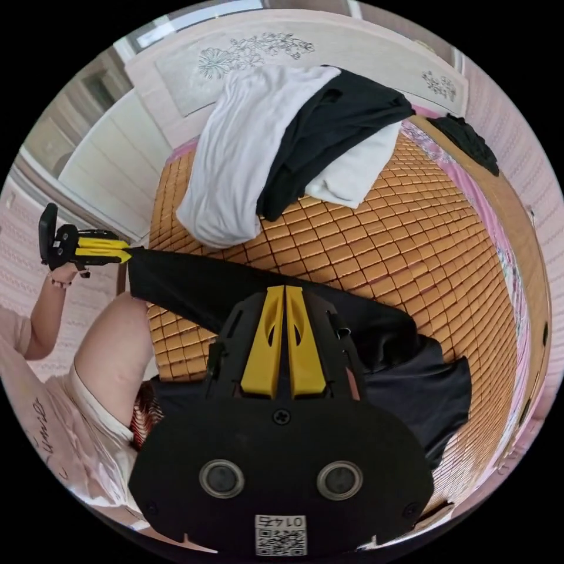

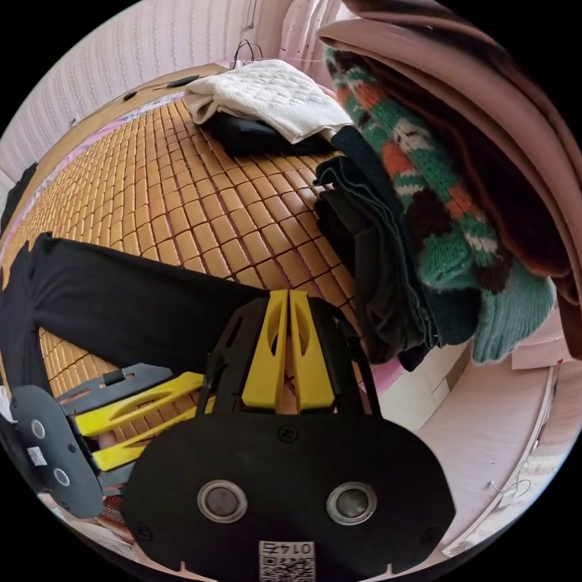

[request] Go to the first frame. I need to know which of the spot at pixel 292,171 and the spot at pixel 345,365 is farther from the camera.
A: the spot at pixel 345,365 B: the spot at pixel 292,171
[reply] B
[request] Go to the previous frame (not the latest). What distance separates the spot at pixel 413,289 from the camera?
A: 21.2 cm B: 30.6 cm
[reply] A
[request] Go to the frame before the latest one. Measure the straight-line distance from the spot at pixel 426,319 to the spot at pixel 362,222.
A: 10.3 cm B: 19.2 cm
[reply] B
